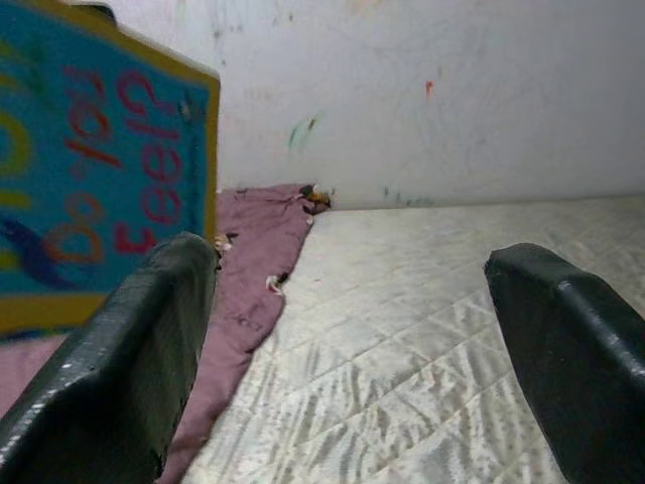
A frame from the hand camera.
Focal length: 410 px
Taking depth into account, what's the distance between pixel (396, 322) and pixel (261, 298)? In m, please. 0.299 meters
Which is at less depth: pixel (379, 418) or pixel (289, 230)? pixel (379, 418)
From the camera, how far is pixel (446, 298)? In m, please. 0.873 meters
Looking at this photo, is pixel (396, 322) farther from the camera than pixel (431, 394)? Write 1 for yes and 0 for no. 1
How far away does pixel (413, 382) sit from the point where this was shot? In m, please. 0.664 meters
What's the distance to pixel (261, 298) from the camera position? In m, please. 0.913 meters
How long would a straight line from pixel (446, 298) to pixel (379, 418) be? In m, please. 0.350 meters
